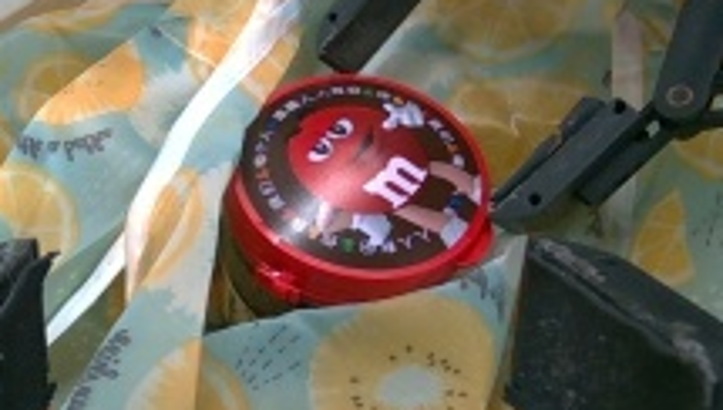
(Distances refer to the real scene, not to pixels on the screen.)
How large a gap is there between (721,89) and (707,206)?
4.7 cm

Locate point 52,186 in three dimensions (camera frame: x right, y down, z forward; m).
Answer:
(-0.080, -0.005, 0.179)

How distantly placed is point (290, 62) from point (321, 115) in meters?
0.034

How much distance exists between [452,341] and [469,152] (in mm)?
48

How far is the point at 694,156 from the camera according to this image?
217 mm

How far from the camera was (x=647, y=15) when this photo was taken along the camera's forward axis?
24.1 cm

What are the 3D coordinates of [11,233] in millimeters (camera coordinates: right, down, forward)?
(-86, 7, 168)

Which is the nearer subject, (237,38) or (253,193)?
(253,193)

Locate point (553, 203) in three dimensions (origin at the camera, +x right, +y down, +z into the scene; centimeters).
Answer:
(4.3, 0.0, 18.2)

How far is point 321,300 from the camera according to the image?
0.175 meters

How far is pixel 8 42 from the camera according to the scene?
8.40 inches

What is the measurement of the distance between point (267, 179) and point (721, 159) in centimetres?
12.3

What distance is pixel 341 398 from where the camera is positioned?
0.578ft

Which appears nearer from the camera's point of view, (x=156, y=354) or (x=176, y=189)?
(x=156, y=354)

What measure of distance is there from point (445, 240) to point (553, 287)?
0.304ft

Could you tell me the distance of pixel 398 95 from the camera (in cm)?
20.3

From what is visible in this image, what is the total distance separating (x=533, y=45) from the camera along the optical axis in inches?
9.80

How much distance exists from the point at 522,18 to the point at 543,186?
89mm

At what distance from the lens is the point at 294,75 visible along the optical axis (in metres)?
0.221

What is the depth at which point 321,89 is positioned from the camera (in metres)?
0.199

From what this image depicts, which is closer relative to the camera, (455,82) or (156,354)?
(156,354)

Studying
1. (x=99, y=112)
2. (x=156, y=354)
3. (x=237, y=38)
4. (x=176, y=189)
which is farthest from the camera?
(x=237, y=38)

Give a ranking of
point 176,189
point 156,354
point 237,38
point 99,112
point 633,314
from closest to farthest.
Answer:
1. point 633,314
2. point 156,354
3. point 176,189
4. point 99,112
5. point 237,38
